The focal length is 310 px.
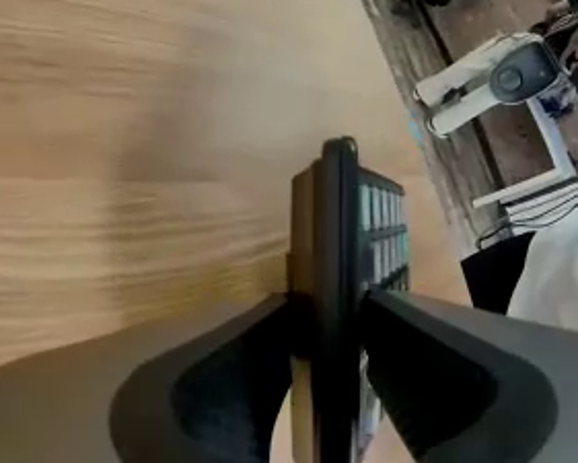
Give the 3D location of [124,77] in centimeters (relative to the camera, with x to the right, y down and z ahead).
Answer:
(-8.8, -7.5, 14.0)

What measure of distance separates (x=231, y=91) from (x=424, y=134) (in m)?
2.193

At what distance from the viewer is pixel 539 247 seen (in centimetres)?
34.5

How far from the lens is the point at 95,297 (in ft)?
0.396

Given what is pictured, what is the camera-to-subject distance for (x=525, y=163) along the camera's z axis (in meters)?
2.337

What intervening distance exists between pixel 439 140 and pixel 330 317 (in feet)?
7.991

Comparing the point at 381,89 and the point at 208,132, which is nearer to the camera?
the point at 208,132

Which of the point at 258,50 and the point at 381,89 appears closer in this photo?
the point at 258,50

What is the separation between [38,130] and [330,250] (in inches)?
5.19

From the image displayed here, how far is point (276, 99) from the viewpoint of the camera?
198 millimetres

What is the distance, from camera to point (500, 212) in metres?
2.467

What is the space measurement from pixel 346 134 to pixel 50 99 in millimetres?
197

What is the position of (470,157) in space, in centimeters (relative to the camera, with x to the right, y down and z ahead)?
(157.8, -58.6, 239.2)

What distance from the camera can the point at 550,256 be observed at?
12.83 inches

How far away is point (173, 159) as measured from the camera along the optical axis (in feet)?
0.493

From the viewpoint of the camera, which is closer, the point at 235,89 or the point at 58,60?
the point at 58,60

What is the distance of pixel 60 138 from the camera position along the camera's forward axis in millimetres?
120

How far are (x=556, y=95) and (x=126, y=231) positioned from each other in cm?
306.7

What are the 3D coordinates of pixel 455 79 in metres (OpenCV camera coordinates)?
(1.184, -1.035, 1.822)

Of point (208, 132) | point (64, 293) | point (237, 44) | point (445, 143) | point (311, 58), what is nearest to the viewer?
point (64, 293)

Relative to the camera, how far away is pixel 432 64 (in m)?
2.470

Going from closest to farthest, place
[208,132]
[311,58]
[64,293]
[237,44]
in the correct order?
[64,293] → [208,132] → [237,44] → [311,58]

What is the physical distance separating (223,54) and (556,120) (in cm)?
312.0
